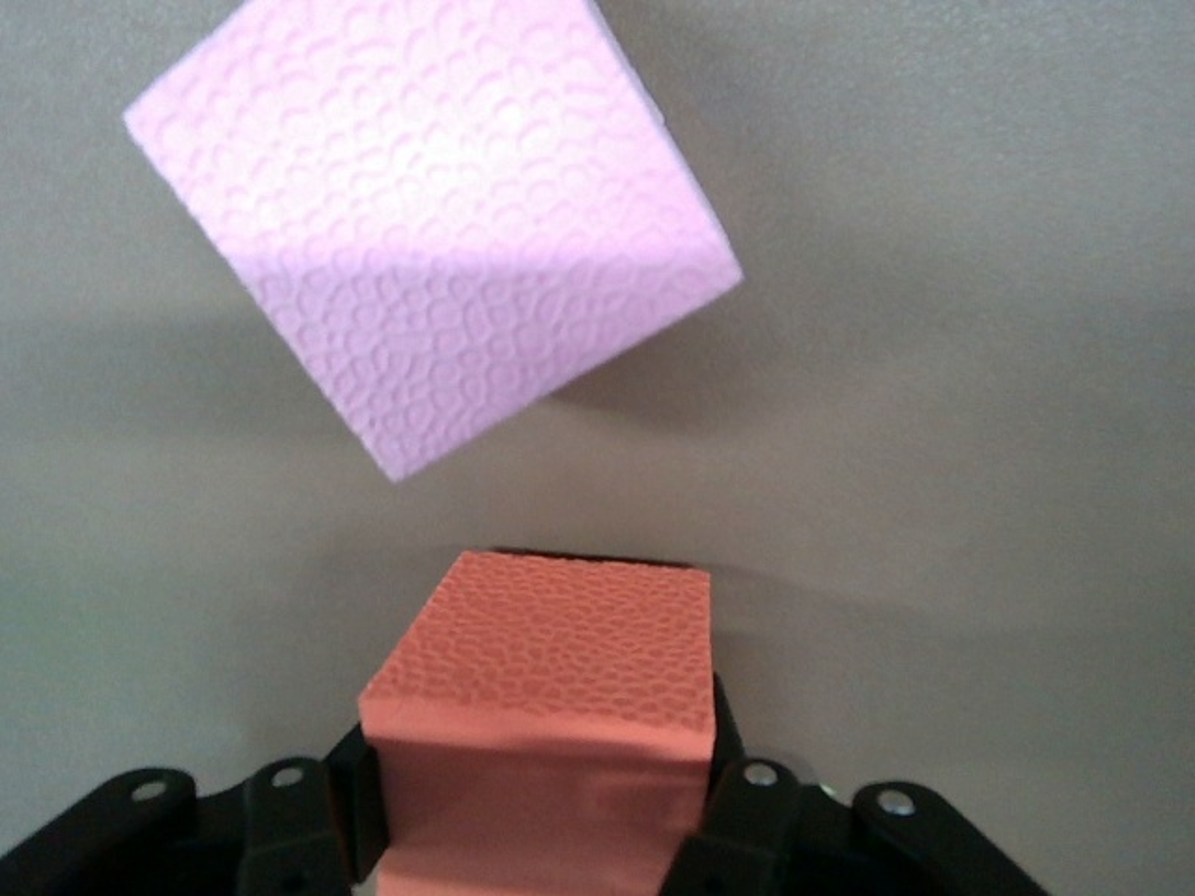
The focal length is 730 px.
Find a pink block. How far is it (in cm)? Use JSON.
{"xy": [434, 223], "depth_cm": 9.1}
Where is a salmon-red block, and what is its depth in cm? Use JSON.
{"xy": [544, 717], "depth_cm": 11.4}
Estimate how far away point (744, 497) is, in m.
0.166
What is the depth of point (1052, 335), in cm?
14.4
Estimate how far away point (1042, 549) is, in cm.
16.1
